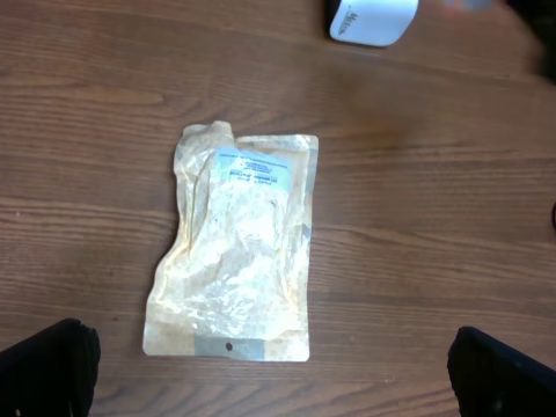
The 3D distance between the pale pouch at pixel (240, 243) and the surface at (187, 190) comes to 7.0cm.
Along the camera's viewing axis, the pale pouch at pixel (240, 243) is 35.1cm out.
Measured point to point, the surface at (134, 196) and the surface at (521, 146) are 48.2cm apart.
